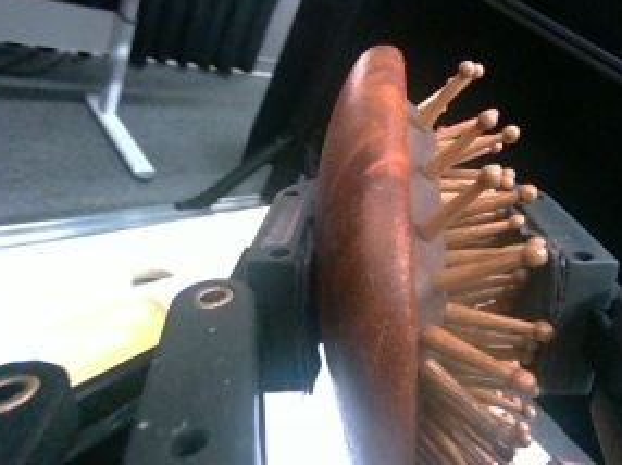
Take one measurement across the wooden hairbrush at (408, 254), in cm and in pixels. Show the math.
Real size: about 4.0 cm
Opposite edges: (316, 254), (546, 254)
Size in pixels = 546 - 316 = 230 px
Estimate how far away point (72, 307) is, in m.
0.416
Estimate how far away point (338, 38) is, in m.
1.377
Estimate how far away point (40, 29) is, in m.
1.413
